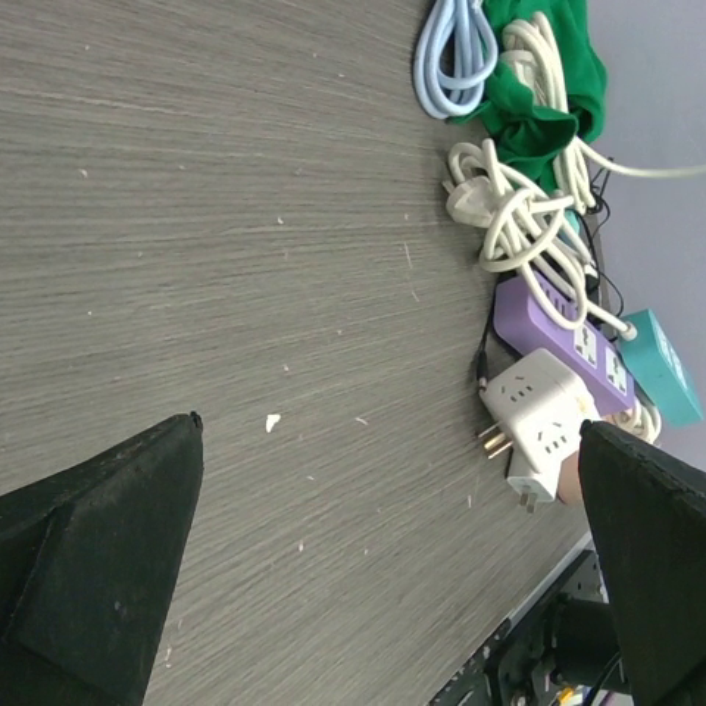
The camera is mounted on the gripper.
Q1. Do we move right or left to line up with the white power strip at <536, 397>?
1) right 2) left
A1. 1)

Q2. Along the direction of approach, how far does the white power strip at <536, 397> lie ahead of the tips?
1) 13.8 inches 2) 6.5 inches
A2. 2)

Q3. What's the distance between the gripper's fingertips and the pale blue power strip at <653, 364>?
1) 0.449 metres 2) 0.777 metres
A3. 1)

